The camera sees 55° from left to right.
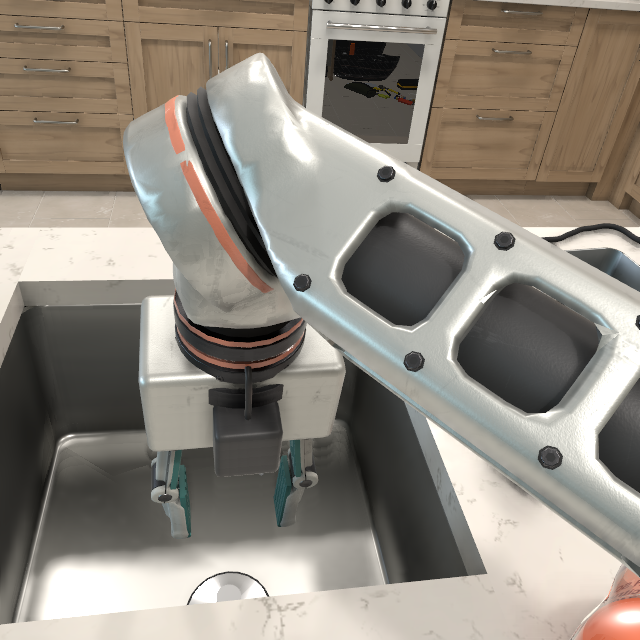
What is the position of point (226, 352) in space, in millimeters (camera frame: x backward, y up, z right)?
(-267, -14, -41)

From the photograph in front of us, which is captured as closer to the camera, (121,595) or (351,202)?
(351,202)

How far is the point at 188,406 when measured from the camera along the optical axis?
11.45 inches

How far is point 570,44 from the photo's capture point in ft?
8.533

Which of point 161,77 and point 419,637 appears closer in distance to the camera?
point 419,637

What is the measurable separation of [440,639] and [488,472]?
0.138 metres

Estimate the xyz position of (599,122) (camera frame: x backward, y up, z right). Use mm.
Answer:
(-2853, 924, 1308)

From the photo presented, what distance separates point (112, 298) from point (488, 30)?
239.5cm

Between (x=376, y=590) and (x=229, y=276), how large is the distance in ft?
0.822

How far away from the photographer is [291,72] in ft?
8.188

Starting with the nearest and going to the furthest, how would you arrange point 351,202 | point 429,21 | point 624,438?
point 624,438 < point 351,202 < point 429,21

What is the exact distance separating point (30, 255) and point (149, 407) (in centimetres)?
43.7

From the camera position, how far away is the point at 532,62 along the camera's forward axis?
103.62 inches

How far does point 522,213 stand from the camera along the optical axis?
115.65 inches

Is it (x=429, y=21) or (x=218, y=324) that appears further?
(x=429, y=21)

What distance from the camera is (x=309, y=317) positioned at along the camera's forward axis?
0.629 feet

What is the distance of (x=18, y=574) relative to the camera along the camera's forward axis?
22.95 inches

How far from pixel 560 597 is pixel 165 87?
8.153 feet

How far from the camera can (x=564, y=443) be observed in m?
0.156

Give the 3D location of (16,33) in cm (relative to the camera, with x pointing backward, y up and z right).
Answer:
(-226.9, 106.6, -113.0)

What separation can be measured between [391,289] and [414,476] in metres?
0.378

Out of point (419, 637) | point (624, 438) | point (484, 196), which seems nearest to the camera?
point (624, 438)

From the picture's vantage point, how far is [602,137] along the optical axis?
9.523 ft
